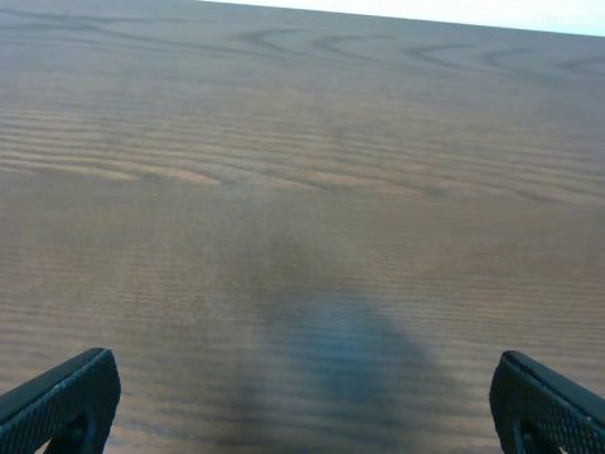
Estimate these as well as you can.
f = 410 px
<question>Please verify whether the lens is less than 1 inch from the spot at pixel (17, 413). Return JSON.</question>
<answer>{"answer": false}</answer>
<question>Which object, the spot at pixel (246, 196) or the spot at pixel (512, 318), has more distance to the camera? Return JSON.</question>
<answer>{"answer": "spot at pixel (246, 196)"}</answer>
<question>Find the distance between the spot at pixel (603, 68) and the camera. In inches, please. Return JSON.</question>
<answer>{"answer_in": 20.0}</answer>
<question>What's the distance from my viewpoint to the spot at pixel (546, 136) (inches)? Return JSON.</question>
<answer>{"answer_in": 15.6}</answer>
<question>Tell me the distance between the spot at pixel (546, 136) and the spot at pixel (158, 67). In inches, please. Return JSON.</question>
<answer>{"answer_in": 15.4}</answer>
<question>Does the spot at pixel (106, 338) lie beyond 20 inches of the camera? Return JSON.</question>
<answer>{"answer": false}</answer>
